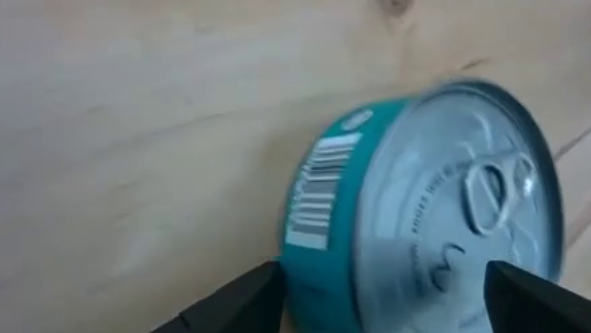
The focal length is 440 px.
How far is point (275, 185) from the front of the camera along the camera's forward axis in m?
0.116

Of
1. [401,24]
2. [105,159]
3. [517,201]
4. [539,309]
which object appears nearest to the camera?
[539,309]

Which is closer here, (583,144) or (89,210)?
(89,210)

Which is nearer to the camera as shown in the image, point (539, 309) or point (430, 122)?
point (539, 309)

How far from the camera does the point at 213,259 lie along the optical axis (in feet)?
0.348

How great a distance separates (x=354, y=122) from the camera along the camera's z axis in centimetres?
10.9

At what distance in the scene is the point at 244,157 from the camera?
0.112m

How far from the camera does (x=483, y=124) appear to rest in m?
0.114

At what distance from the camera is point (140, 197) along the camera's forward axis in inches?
3.88

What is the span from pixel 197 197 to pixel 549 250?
0.348ft

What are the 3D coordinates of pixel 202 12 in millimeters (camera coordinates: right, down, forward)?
(-21, -36, 108)

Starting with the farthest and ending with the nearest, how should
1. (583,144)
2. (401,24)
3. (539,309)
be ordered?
(583,144) > (401,24) > (539,309)

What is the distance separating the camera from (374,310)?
0.293 ft

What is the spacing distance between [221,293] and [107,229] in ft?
0.094

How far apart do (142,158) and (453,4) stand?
121 mm

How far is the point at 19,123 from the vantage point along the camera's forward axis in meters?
0.088

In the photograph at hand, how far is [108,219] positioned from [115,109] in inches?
0.90

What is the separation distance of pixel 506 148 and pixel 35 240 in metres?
0.115

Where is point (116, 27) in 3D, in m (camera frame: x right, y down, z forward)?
(-0.037, -0.029, 0.098)

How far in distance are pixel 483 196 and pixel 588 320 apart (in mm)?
48

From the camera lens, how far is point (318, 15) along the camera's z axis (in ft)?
0.410

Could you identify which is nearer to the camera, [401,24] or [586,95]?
[401,24]

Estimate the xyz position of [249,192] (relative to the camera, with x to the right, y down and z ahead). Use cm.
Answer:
(-1.1, 0.7, 11.2)
